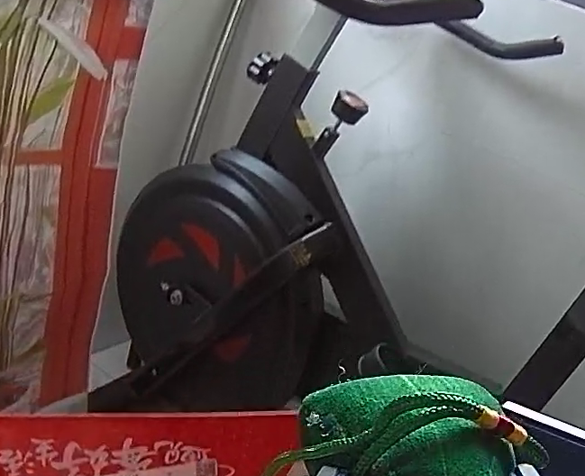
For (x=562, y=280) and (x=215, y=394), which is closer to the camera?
(x=562, y=280)

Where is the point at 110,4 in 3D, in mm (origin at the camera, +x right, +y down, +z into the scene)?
(-237, -294, 795)

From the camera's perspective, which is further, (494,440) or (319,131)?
(319,131)

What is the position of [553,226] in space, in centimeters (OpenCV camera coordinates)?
(44.5, -2.5, 110.2)

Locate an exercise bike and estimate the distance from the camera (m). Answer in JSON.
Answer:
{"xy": [294, 252], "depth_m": 1.045}

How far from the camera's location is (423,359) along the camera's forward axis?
970mm

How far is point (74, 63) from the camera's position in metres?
0.788

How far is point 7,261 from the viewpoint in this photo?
0.815m

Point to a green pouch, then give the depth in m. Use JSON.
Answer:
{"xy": [428, 461], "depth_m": 0.146}

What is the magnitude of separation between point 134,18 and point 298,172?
37.2 centimetres

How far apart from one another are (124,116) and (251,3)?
627 mm

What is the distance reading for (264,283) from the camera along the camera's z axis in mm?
1086

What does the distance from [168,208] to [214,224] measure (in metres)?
0.117

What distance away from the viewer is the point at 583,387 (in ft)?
3.584

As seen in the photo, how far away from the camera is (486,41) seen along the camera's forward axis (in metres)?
1.075

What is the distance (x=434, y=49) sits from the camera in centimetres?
120.4

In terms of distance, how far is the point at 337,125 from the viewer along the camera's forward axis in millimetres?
1033

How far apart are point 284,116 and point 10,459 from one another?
79.4 centimetres

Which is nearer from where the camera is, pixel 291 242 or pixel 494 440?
pixel 494 440
